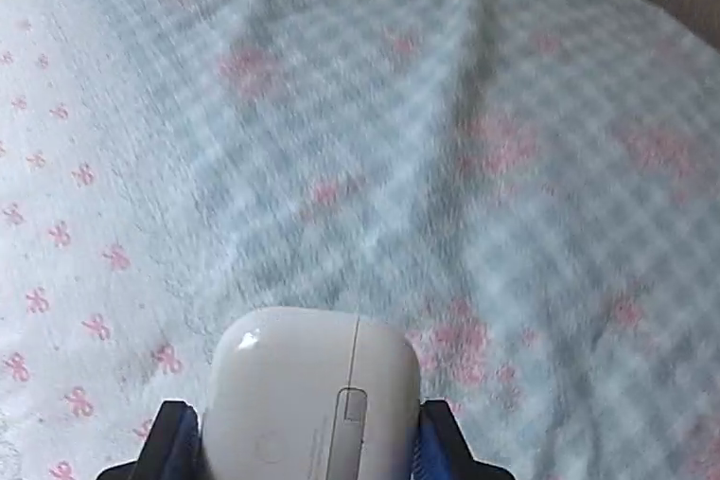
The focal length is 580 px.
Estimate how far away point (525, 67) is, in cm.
30.0
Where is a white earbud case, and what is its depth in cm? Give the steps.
Pixel: (309, 444)
Opposite edges: (202, 433), (413, 466)
Span in pixels = sqrt((413 - 202)**2 + (466 - 433)**2) = 214 px
Actual span ~ 4.1 cm
Depth = focal length * actual span / span in pixels = 580 * 4.1 / 214 = 11.1 cm
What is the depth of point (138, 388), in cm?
25.5
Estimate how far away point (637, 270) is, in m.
0.243
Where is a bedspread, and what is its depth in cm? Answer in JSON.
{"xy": [536, 155], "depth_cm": 27.4}
